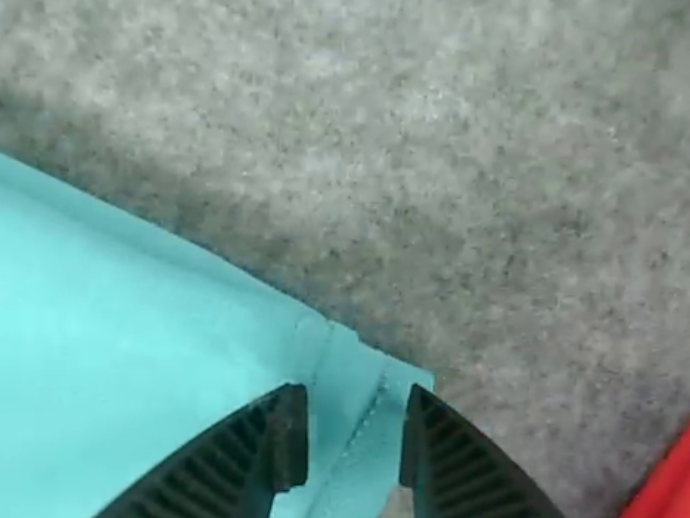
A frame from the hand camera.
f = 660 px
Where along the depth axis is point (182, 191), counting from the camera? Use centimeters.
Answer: 14.3 cm
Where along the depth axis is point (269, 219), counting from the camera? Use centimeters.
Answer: 14.5 cm
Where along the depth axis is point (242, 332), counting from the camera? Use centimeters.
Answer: 13.7 cm
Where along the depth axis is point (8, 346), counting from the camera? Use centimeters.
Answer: 13.2 cm
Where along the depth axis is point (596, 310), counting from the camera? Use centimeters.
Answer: 15.4 cm
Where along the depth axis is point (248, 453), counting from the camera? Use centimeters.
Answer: 10.9 cm
